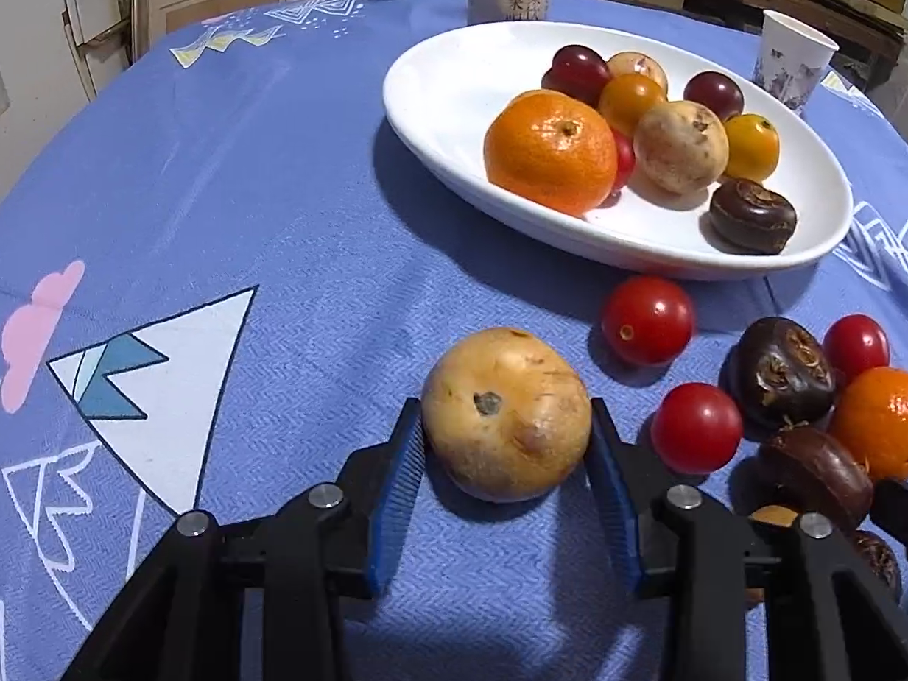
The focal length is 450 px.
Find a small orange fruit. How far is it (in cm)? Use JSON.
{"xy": [548, 148], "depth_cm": 14.7}
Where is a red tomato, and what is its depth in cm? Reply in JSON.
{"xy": [646, 321], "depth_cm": 13.2}
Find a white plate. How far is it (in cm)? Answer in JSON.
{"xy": [454, 82], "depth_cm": 24.3}
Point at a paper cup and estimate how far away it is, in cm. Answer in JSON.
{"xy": [794, 51], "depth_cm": 27.2}
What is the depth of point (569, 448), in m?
0.10
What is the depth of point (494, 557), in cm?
10.7
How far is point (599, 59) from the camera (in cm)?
22.0
